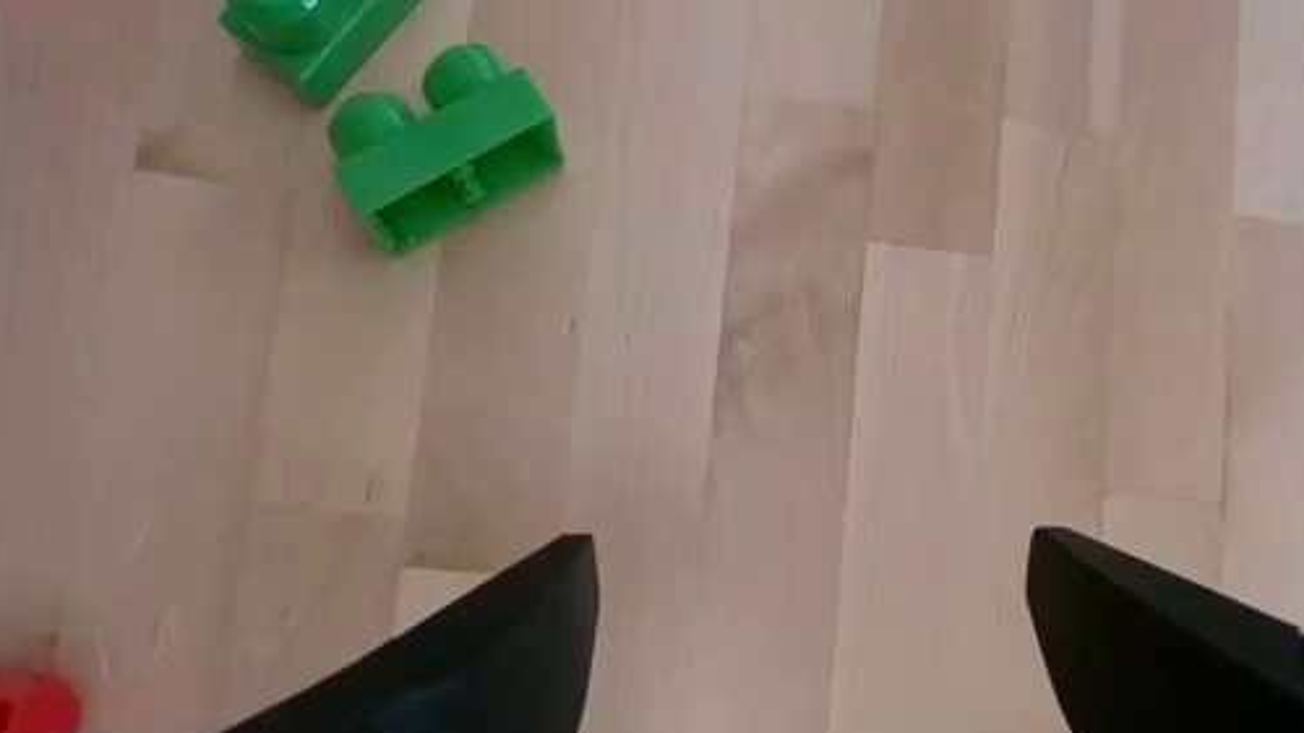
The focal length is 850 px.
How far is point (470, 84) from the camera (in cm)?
25.0
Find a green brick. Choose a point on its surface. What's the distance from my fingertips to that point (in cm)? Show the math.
Where the fingertips would meet: at (802, 573), depth ≈ 10.9 cm
Green brick: at (429, 168), depth ≈ 23.9 cm
Forward = object depth - fingertip depth = 23.9 - 10.9 = 13.0 cm
Right of the fingertips ≈ -9.3 cm
Down from the fingertips ≈ -9.3 cm
Distance = √(forward² + right² + down²) = √(13.0² + (-9.3)² + (-9.3)²) = 18.5 cm
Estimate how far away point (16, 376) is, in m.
0.25
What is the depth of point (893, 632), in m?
0.28
